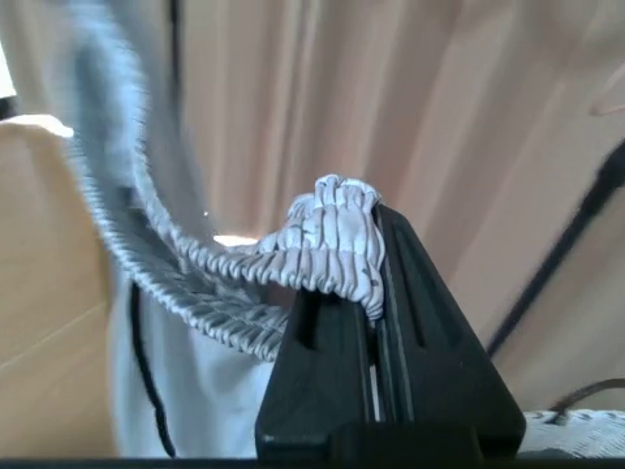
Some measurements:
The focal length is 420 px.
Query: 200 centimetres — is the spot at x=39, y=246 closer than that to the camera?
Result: yes
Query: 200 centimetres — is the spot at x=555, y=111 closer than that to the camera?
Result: yes
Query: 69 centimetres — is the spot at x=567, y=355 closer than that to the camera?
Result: no
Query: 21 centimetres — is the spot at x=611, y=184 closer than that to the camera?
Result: no
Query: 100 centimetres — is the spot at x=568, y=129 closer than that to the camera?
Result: yes
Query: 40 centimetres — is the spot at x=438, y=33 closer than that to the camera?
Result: no
